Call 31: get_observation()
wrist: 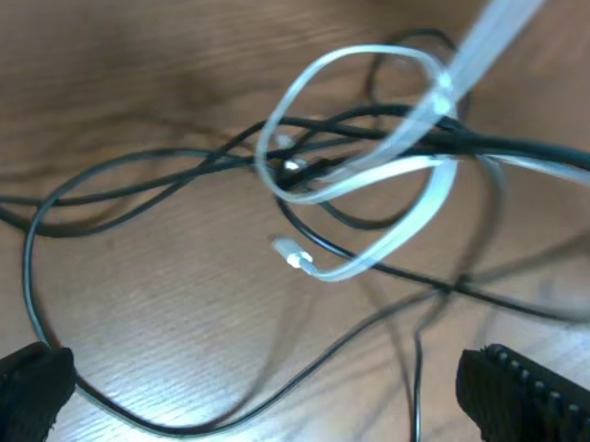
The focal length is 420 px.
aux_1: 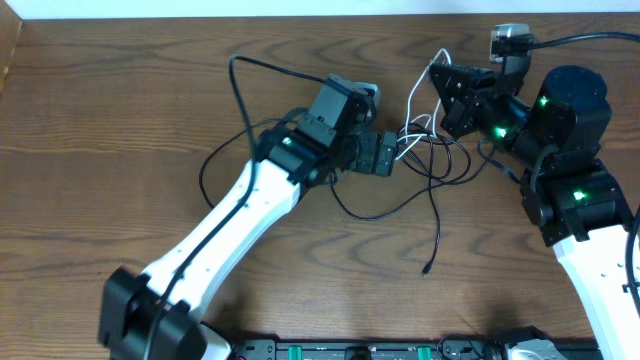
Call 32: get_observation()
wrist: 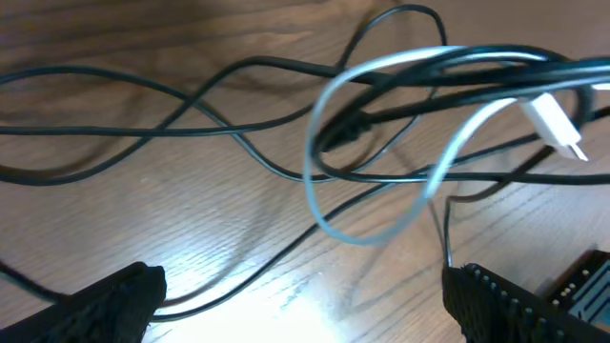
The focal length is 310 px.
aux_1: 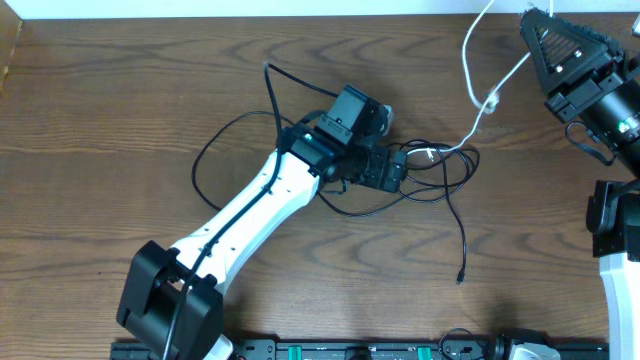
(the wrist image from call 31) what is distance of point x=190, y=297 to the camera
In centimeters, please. About 27.2 cm.
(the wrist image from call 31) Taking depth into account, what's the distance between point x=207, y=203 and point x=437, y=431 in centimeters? About 25.0 cm.
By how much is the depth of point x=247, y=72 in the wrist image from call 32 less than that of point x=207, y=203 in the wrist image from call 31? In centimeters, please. 5.4 cm.
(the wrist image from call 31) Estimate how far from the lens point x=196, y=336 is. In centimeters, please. About 27.0 cm.
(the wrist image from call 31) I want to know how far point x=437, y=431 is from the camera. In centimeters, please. About 33.3 cm.
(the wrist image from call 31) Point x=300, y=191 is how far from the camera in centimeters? About 31.2 cm.
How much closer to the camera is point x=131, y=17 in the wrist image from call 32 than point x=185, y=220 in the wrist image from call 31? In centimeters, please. 7.8 cm.
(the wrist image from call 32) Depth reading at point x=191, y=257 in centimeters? About 21.9 cm.
